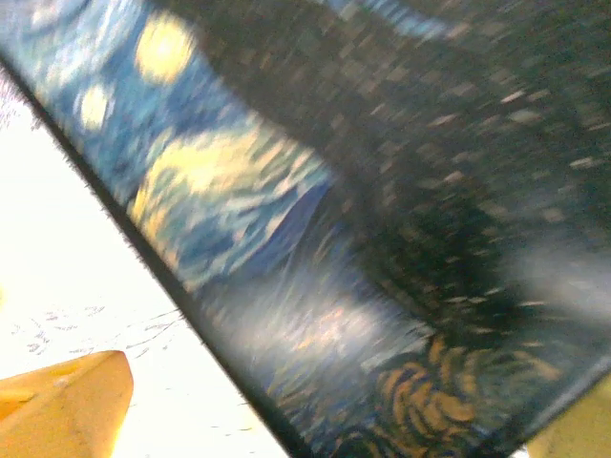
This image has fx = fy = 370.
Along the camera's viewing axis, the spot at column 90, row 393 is 0.079 meters out.
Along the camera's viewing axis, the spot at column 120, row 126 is 0.191 meters out.
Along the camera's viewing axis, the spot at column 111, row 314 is 0.180 meters out.
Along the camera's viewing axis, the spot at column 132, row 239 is 0.182 meters out.
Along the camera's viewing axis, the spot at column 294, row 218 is 0.159 meters out.
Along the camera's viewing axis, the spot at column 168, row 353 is 0.169 meters out.
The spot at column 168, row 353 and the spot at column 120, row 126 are 0.117 meters apart.
